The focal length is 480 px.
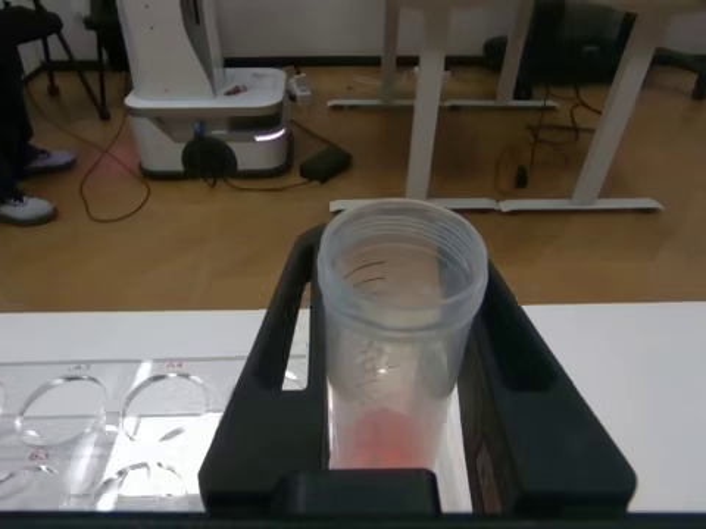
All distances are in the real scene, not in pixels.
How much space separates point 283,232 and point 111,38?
1.515 metres

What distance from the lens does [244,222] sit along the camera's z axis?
5.256ft

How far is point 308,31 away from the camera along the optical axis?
2.824 metres

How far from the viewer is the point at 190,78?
5.386 ft

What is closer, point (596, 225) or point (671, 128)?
point (596, 225)

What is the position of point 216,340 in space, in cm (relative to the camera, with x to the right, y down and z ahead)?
(-8.0, 4.4, 27.7)

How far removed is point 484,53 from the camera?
289.1cm

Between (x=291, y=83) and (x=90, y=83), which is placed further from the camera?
(x=90, y=83)

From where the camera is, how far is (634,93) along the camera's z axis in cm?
142.4

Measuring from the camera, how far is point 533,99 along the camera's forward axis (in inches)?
99.98

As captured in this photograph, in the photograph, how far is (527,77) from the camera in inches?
97.84

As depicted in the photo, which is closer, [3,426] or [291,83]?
[3,426]

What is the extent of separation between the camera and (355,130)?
219.4 cm

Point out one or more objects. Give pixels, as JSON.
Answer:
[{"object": "clear rack", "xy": [30, 434]}]

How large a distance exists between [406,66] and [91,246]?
219.3 centimetres

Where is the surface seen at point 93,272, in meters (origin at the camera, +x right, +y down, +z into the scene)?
(-0.771, 0.024, 1.391)

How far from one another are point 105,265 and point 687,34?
11.568ft

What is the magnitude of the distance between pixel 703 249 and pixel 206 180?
1.740 meters
